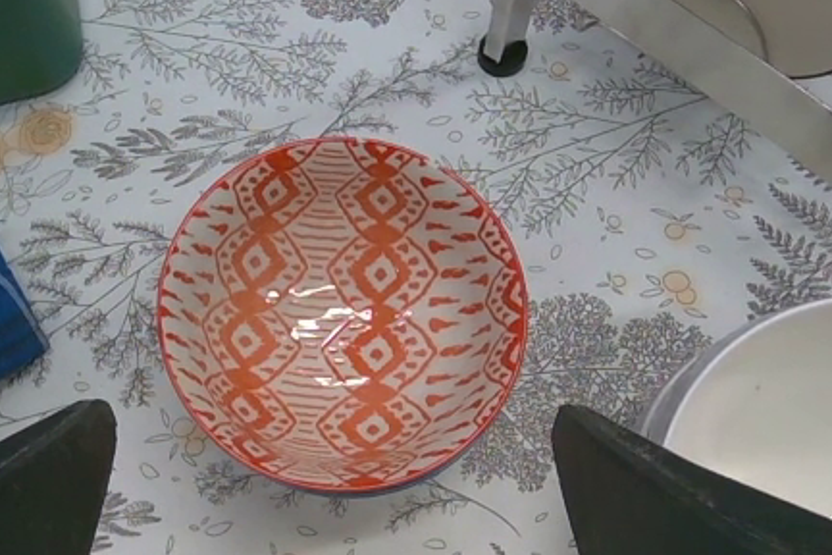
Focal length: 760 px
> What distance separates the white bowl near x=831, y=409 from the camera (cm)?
26.4
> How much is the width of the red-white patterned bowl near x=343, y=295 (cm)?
11.6
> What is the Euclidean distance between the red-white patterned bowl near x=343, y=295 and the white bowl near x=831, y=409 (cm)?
17.8
